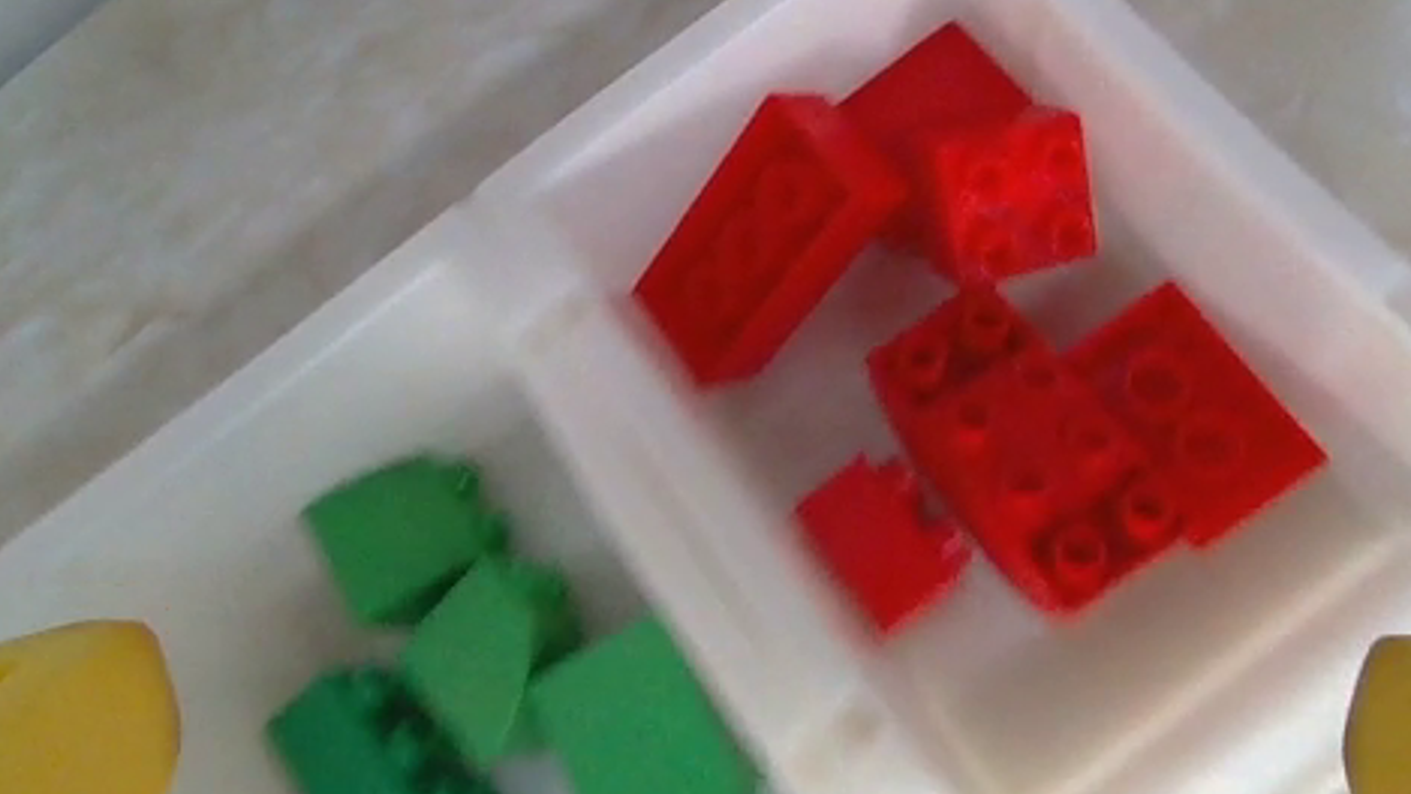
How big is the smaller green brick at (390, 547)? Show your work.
True span: about 3.7 cm
Endpoints: (335, 575), (483, 501)
Span in pixels = sqrt((483 - 335)^2 + (575 - 501)^2) = 165 px
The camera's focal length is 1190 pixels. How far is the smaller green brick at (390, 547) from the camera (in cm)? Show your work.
Depth = focal length * true span / span in pixels = 1190 * 3.7 / 165 = 26.7 cm
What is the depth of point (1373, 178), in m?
0.272
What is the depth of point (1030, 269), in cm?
25.1
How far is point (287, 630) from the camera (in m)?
0.284
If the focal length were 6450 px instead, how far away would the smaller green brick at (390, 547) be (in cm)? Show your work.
Depth = focal length * true span / span in pixels = 6450 * 3.7 / 165 = 144.6 cm
